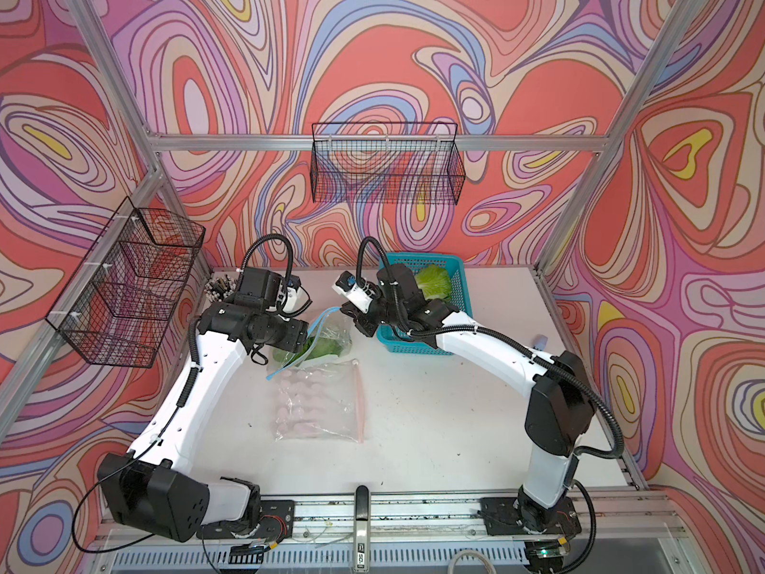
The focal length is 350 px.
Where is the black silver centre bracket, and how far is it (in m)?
(361, 492), 0.732 m
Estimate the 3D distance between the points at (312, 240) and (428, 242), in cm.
39.2
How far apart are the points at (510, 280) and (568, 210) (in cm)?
28.1
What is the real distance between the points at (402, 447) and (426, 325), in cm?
40.1
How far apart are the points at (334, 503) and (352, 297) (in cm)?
46.0
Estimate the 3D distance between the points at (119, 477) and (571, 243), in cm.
123.9
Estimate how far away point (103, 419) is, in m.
0.772
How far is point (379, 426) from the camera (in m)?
0.884
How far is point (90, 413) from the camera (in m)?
0.732
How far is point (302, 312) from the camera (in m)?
0.661
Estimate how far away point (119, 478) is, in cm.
38.6
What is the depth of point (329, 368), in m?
0.962
